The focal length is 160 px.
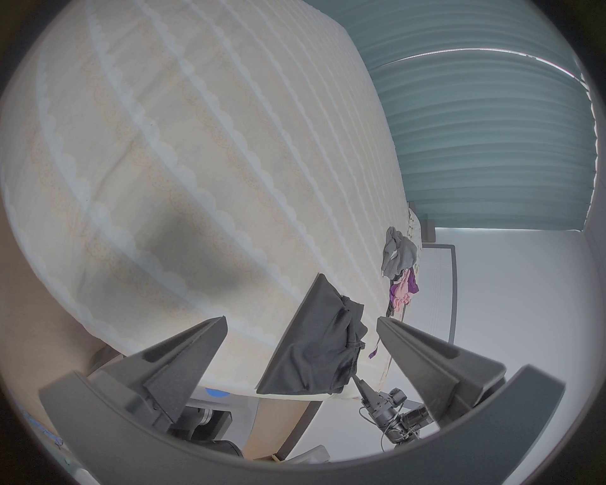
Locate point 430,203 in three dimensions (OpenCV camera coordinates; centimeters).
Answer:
(139.0, -42.6, 147.6)

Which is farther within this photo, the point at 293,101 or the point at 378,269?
the point at 378,269

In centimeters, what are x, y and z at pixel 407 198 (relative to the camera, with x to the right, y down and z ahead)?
(117.0, -49.3, 160.6)

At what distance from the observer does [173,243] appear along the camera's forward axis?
0.397ft

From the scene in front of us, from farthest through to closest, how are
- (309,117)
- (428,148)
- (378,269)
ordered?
(428,148) → (378,269) → (309,117)

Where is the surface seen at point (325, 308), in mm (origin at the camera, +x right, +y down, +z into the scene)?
(43, 120, 287)

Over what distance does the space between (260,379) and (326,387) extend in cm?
20.6

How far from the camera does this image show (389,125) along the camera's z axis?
1134 millimetres

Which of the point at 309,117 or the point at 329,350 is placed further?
the point at 329,350

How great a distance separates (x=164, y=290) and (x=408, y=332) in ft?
0.584

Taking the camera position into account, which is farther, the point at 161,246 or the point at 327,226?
the point at 327,226

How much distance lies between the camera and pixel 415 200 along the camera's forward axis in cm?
156.6

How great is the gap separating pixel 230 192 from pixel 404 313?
58.86 inches

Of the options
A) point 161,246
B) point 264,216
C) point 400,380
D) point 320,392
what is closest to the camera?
point 161,246

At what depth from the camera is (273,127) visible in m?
0.197

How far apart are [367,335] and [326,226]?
471 millimetres

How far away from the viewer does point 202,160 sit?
0.135 metres

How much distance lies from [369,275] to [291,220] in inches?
14.48

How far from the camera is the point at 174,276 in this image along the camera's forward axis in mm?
121

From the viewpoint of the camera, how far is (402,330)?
0.067 meters

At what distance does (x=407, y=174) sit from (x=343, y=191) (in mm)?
1532

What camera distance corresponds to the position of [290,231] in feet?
0.754

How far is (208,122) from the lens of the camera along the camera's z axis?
0.133 meters
